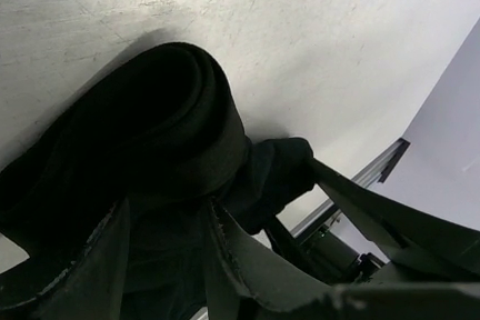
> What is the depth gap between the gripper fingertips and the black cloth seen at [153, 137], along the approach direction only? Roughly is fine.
It's 1 cm.
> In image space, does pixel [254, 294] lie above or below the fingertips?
Pixel [254, 294] appears below the fingertips in the photo.
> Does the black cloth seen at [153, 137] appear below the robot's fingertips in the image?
No.
